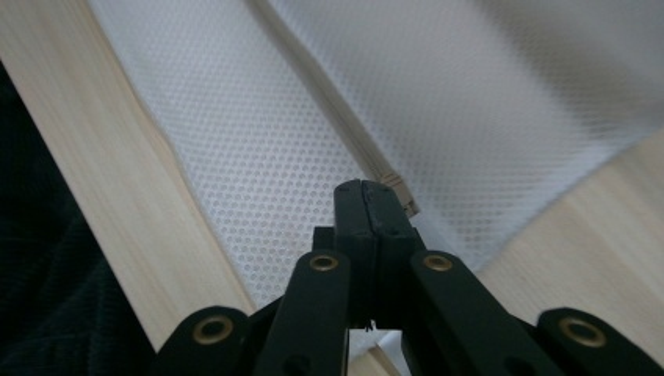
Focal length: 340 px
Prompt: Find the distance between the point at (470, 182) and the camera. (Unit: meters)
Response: 0.164 meters

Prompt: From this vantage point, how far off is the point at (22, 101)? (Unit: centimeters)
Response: 19.5 centimeters

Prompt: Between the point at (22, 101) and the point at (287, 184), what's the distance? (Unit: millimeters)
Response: 167 millimeters

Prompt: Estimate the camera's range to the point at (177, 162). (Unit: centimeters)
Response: 17.3 centimeters

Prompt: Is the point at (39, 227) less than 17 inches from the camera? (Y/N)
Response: Y

